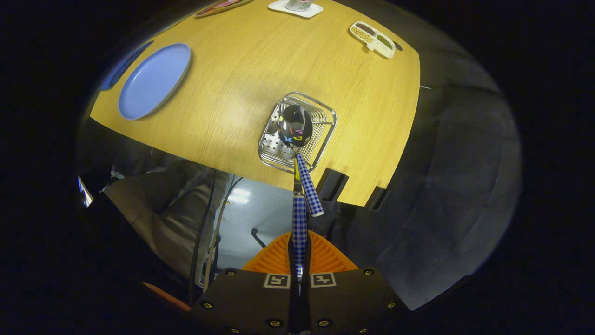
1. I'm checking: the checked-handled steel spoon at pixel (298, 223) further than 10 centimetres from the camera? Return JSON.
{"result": true}
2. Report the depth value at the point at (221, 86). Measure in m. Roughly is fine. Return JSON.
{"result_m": 0.20}
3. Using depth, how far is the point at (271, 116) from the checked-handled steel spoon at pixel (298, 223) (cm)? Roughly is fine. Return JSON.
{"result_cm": 21}
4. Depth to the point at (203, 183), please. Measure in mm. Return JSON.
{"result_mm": 746}
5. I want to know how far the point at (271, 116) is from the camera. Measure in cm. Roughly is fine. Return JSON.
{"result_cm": 25}
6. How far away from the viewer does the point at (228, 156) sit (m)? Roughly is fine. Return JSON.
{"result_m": 0.26}
